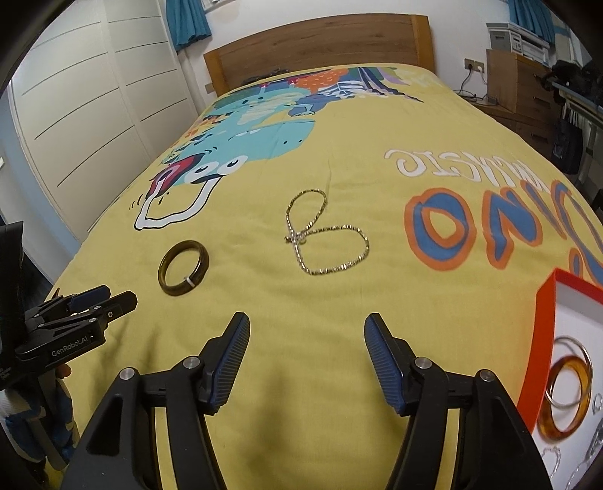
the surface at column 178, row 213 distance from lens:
13.7 inches
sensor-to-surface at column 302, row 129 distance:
19.3 inches
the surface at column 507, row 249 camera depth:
6.6 inches
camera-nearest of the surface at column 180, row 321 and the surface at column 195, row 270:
the surface at column 180, row 321
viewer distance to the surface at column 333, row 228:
9.2 inches
